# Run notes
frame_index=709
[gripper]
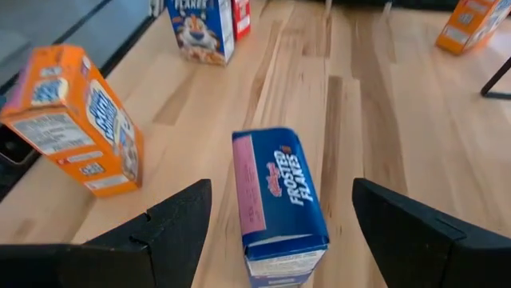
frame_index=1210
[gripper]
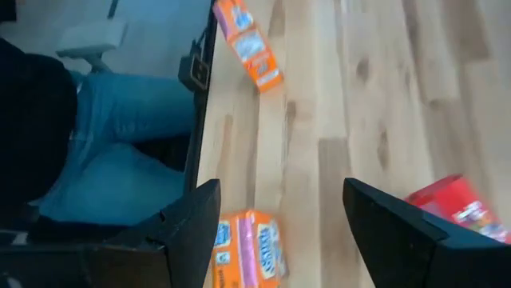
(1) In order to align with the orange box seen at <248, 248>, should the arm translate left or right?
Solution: left
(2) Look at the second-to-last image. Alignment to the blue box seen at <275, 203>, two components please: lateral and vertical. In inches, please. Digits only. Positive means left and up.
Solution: 0.1, -0.6
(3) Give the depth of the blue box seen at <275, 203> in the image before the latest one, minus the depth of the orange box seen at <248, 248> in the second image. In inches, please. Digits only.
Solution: -3.9
